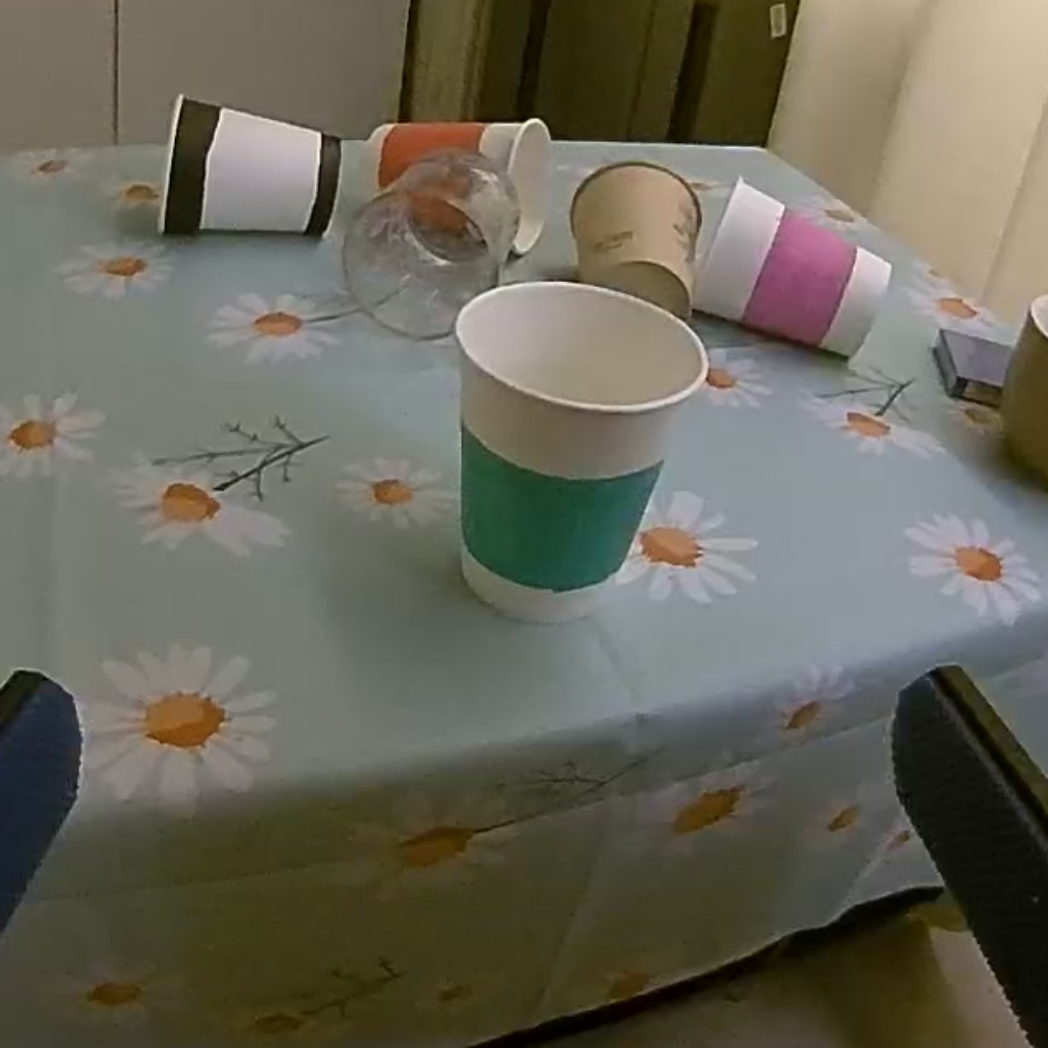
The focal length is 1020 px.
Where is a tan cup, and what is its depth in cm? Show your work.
Position in the image: (635, 234)
Endpoints: (570, 233), (698, 244)
Span in pixels = √((698 - 570)² + (244 - 233)²) = 128 px
Physical span ≈ 6.4 cm
Depth = focal length · physical span / span in pixels = 1020 · 6.4 / 128 = 51.0 cm
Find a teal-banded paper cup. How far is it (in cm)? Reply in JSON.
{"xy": [569, 475], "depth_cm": 28.7}
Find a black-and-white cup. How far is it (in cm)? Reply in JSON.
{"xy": [249, 162], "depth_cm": 50.7}
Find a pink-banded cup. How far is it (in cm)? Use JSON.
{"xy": [791, 267], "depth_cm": 48.4}
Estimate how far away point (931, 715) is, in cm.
10.2
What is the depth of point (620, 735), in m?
0.30
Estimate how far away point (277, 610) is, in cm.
31.6
